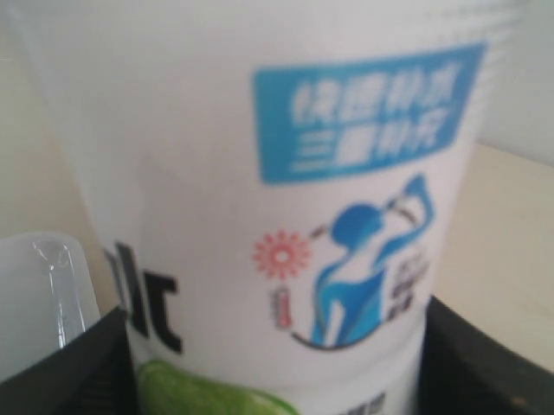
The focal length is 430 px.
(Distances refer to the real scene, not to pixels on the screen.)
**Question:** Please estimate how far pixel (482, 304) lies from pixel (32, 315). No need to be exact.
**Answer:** 20 cm

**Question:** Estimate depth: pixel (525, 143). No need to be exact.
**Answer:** 33 cm

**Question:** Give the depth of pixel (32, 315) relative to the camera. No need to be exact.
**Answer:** 19 cm

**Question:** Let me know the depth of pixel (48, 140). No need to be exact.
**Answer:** 35 cm

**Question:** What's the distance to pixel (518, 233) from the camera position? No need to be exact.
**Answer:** 24 cm

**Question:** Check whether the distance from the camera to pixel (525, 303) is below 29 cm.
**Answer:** Yes

